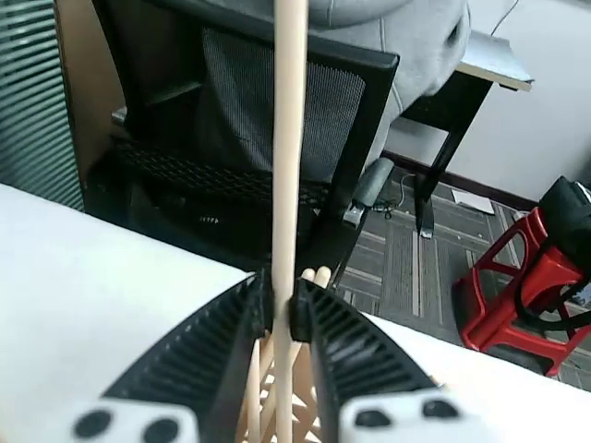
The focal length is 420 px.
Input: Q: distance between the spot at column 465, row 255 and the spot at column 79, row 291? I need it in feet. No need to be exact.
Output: 5 feet.
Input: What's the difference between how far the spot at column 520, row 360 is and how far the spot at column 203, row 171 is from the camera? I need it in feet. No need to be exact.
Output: 2 feet.
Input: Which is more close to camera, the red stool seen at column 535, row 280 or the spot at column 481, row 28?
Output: The red stool seen at column 535, row 280.
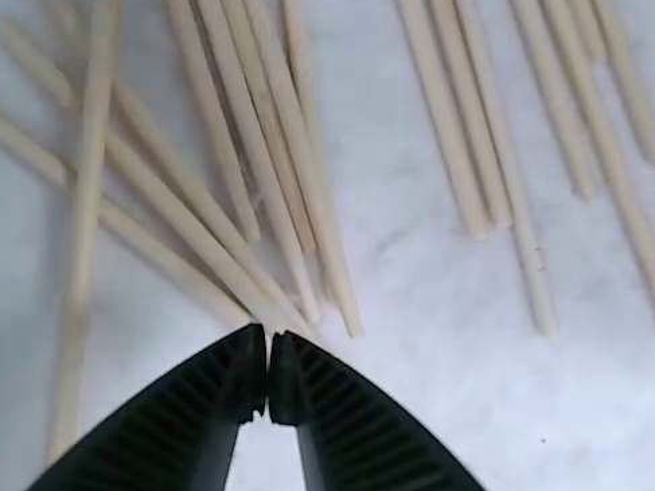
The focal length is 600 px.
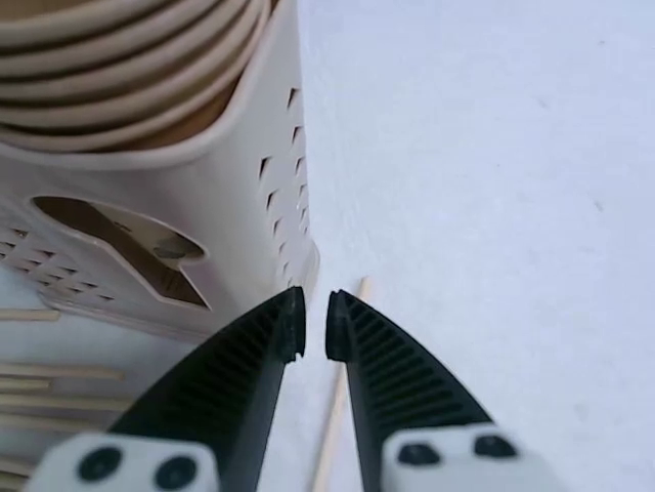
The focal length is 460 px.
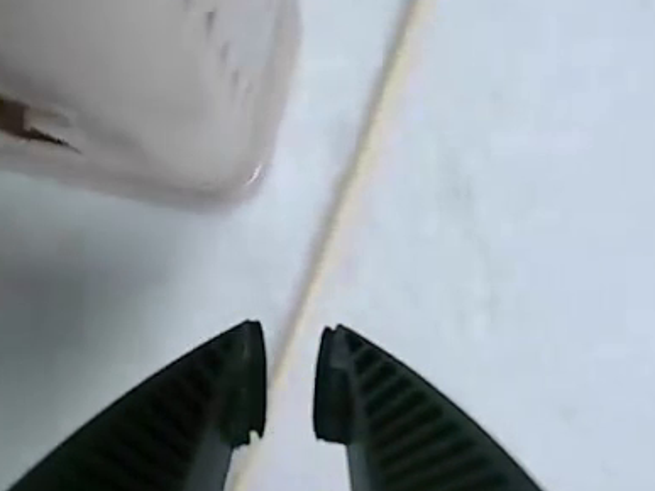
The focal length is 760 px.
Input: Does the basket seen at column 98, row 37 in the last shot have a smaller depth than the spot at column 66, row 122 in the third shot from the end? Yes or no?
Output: Yes.
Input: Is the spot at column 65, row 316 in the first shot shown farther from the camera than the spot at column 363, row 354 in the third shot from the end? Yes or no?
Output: Yes.
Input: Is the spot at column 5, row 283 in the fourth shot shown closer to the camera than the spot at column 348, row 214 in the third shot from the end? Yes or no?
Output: No.
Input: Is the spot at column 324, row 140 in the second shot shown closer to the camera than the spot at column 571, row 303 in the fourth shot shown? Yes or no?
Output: Yes.
